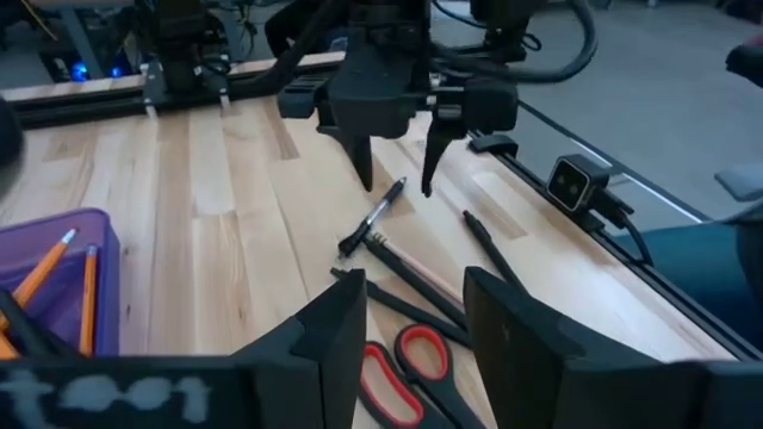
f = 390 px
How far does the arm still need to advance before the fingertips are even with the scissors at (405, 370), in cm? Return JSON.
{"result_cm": 11.4}
